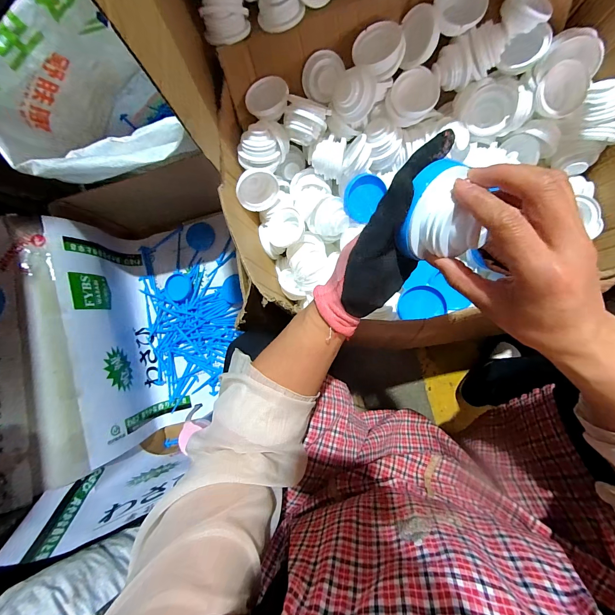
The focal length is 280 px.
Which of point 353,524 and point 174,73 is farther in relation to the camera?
point 174,73

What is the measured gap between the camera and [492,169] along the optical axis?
0.642 ft

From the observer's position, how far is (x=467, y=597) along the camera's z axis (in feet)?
0.61

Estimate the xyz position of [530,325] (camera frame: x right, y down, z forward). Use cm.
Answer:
(15.4, 1.2, 19.8)

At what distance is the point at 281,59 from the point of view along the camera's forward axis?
46.2cm

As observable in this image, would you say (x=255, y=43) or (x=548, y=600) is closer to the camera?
(x=548, y=600)

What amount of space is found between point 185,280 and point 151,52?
58.0 centimetres

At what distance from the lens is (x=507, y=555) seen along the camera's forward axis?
226 millimetres

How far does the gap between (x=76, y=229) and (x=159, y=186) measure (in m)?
0.29

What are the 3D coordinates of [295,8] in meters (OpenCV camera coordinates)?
(-0.019, -0.454, 0.424)

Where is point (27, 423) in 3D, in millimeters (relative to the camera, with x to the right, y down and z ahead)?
(-513, 211, 519)

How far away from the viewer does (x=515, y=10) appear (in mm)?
407

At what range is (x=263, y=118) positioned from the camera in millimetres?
473

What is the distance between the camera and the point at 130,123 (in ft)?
2.63

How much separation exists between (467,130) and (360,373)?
0.56m

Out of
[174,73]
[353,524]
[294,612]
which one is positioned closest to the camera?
[294,612]

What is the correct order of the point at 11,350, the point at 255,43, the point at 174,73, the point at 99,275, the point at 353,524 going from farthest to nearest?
the point at 99,275 > the point at 11,350 > the point at 255,43 > the point at 174,73 > the point at 353,524

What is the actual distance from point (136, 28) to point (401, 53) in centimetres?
36.7

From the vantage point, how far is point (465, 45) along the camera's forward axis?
0.42 m

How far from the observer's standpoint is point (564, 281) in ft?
0.55

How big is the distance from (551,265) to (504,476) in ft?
1.10

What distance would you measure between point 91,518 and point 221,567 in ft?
1.59
